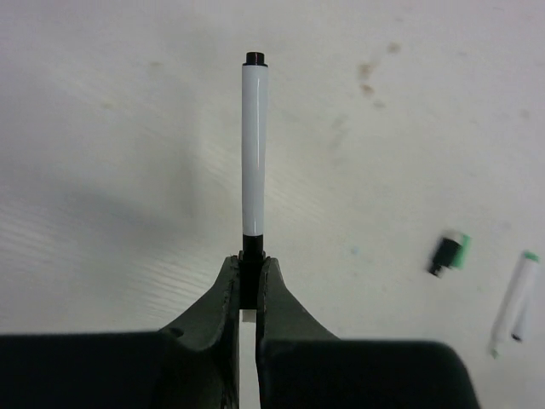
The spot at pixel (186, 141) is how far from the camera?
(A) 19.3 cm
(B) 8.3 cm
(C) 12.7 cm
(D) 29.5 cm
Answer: A
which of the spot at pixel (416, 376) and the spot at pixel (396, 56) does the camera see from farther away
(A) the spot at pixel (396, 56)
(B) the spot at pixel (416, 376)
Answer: A
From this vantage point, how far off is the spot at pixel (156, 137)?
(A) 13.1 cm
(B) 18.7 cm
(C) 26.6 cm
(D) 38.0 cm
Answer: B
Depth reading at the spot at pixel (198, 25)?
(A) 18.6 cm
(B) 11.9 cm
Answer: A
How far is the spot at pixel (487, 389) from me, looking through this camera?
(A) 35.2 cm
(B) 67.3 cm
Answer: A
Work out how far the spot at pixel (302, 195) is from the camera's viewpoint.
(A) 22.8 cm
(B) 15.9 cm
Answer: A
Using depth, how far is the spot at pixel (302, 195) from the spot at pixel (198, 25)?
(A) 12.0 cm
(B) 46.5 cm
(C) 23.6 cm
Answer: A
